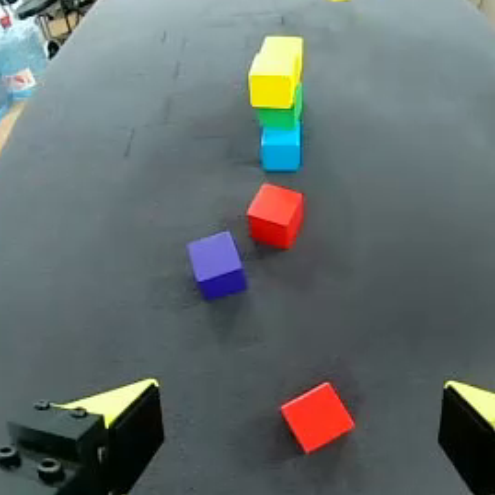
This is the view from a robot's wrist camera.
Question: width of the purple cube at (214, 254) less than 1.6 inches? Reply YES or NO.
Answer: YES.

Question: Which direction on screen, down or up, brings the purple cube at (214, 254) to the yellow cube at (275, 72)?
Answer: up

